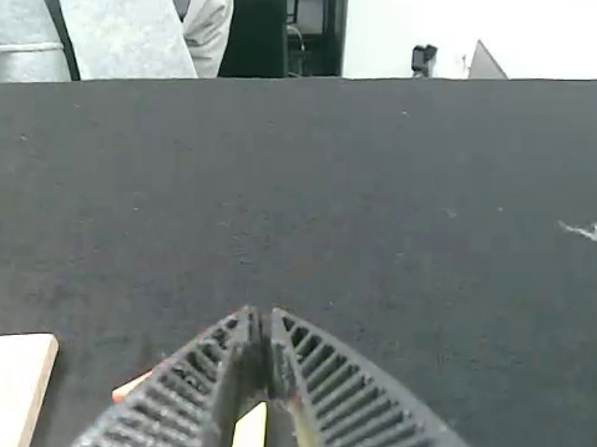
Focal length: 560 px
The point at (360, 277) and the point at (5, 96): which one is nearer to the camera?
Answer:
The point at (360, 277).
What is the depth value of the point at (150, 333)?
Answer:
~25.4cm.
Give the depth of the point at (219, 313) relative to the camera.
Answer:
~26.2cm.
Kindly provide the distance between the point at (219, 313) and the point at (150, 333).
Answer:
~3.2cm.
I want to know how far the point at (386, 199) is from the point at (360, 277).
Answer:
~6.1cm.
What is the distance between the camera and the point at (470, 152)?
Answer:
~34.8cm.
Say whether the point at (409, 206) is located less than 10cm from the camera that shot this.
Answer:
No.
